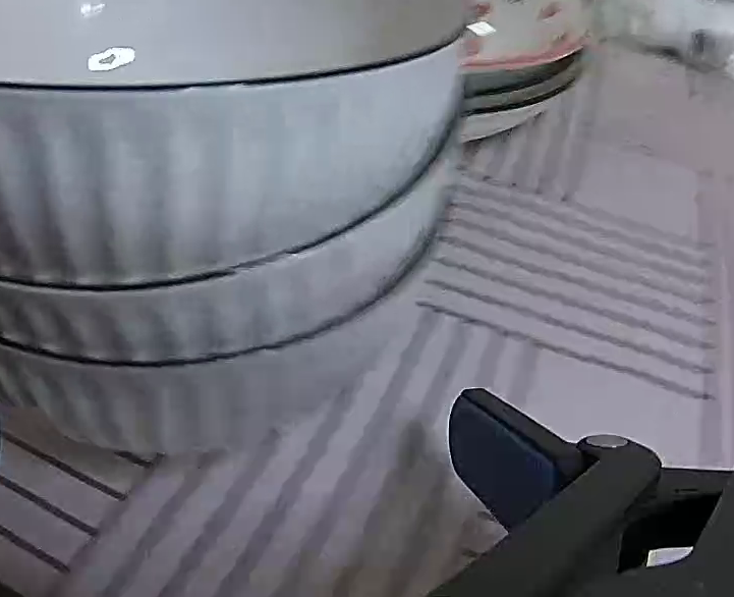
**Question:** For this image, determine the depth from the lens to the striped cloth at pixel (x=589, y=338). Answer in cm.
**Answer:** 21.5

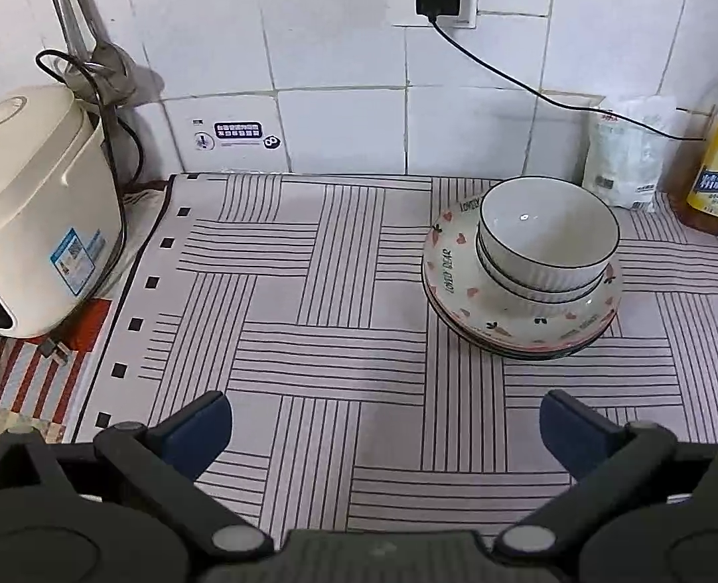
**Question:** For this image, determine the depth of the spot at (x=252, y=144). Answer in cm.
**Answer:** 57.7

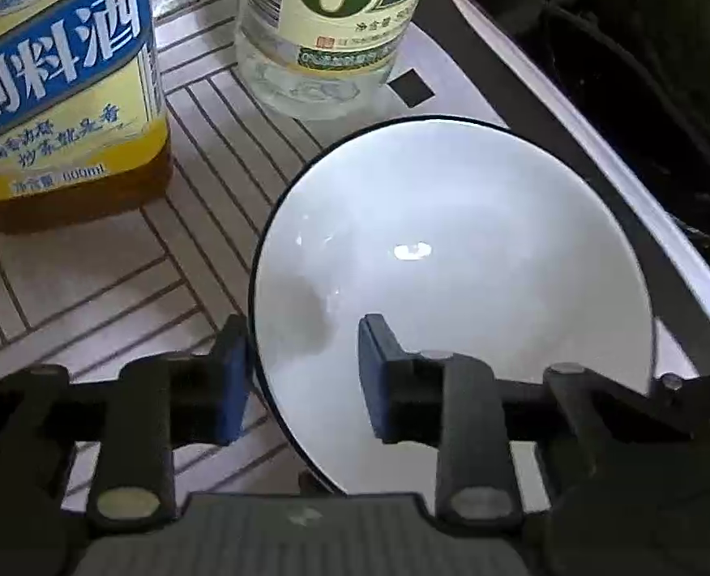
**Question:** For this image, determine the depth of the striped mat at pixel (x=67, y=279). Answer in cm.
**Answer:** 19.1

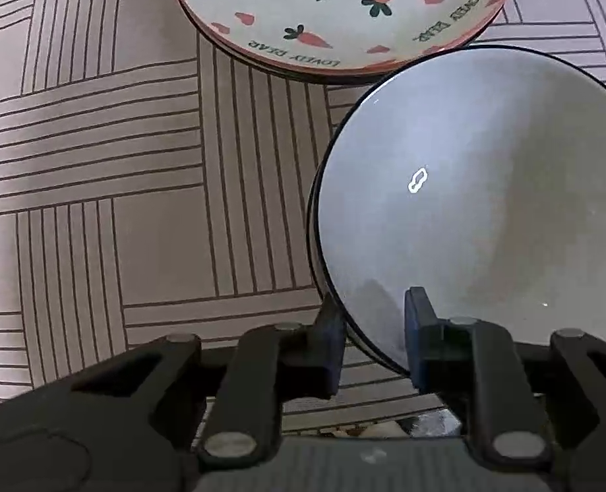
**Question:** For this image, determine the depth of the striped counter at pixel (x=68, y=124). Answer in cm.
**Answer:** 26.7

